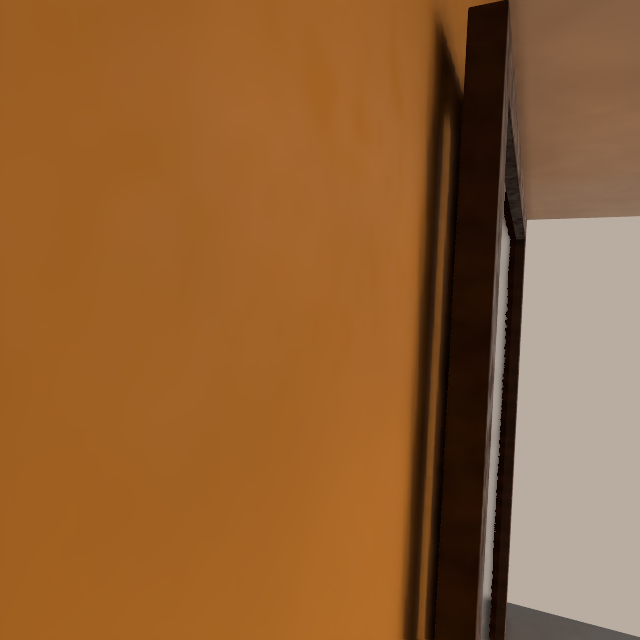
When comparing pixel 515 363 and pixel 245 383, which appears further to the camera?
pixel 515 363

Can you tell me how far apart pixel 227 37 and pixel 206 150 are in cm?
4.0

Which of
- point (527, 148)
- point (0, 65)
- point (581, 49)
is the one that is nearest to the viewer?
point (0, 65)

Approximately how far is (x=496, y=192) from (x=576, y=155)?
1975 mm

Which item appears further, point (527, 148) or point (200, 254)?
point (527, 148)

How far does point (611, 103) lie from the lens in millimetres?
1592

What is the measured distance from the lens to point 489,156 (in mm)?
431

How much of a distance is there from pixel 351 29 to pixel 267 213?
0.136 meters

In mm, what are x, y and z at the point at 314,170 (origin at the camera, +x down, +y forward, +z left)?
(-68, 222, 2)

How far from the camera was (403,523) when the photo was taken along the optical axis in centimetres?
41.6

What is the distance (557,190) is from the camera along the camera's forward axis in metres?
2.584

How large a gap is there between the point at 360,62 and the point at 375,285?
0.128 meters

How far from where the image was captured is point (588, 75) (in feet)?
4.688

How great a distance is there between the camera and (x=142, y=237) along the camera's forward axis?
0.128 meters

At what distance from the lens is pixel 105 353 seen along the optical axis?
0.119 metres

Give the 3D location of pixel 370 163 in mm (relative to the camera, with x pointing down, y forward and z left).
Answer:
(-94, 293, -30)

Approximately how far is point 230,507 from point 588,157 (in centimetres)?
237.0

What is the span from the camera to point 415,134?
0.390m

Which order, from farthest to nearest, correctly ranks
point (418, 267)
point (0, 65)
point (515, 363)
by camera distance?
1. point (515, 363)
2. point (418, 267)
3. point (0, 65)

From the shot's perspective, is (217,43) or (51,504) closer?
(51,504)

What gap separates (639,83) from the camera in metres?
1.458

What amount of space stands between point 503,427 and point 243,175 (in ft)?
3.415

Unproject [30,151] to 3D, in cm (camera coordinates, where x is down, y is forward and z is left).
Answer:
(-3.4, 9.9, 5.9)
